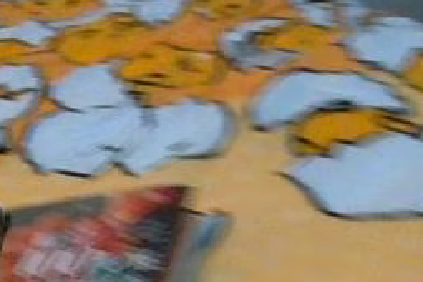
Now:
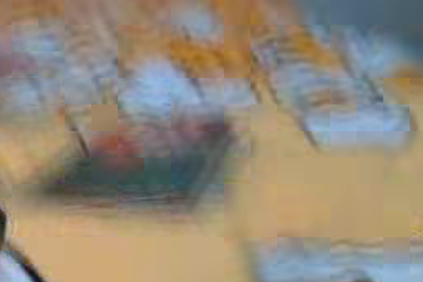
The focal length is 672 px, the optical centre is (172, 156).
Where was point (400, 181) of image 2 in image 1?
out of view
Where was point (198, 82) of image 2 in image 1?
[148, 111]
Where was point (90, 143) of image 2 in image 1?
out of view
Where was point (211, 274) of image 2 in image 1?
out of view
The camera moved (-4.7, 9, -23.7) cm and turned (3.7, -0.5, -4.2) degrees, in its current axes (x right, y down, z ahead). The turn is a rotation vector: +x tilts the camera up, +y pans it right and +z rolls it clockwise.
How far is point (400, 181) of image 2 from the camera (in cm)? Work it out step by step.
In image 1: out of view, so can't triangulate
Estimated depth ≈ 55.8 cm
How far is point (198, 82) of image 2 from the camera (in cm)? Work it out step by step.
In image 1: (148, 111)
Lens distortion: small
Corrected for the turn = (148, 111) rotated by (-3.7, 0.5, 4.2) degrees = (156, 153)
Shift in y = 153 - 82 = 71 px
Pixels from centre = 153 - 156 = -3 px
Depth = (focal length × move down - pixels from centre × move ahead) / shift = (672 × 9 - (-3) × (-23.7)) / 71 = (6048 - 71.1) / 71 = 5976.9 / 71 = 84.2 cm
